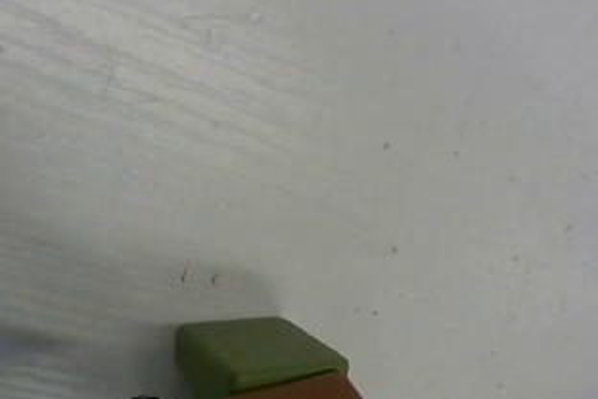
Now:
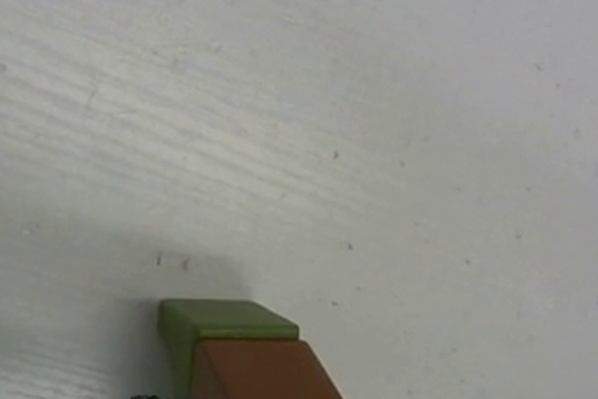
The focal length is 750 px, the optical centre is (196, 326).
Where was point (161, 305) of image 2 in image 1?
[183, 330]
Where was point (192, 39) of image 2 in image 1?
[229, 8]
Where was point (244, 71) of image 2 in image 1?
[288, 48]
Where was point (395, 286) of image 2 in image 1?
[439, 290]
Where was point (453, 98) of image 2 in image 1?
[515, 75]
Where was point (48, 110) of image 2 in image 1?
[55, 100]
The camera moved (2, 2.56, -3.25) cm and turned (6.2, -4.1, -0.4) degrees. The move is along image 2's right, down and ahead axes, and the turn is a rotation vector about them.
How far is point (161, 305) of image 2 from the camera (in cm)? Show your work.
In image 1: (183, 330)
Lens distortion: small
With the camera's turn undone = (183, 330) rotated by (-6.2, 4.1, 0.4) degrees = (237, 412)
Disparity in y = 412 - 305 = 107 px
Pixels from centre = 412 - 326 = 86 px
Depth = (focal length · move down - pixels from centre · move ahead) / disparity = (750 · 2.56 - 86 · (-3.25)) / 107 = (1920 - (-279.5)) / 107 = 2199.5 / 107 = 20.6 cm
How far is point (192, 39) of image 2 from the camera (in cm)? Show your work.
In image 1: (229, 8)
Lens distortion: small
With the camera's turn undone = (229, 8) rotated by (-6.2, 4.1, 0.4) degrees = (283, 99)
Disparity in x = 283 - 192 = 91 px
Pixels from centre = 283 - 196 = 87 px
Depth = (focal length · move right - pixels from centre · move ahead) / disparity = (750 · 2 - 87 · (-3.25)) / 91 = (1500 - (-282.75)) / 91 = 1782.75 / 91 = 19.6 cm
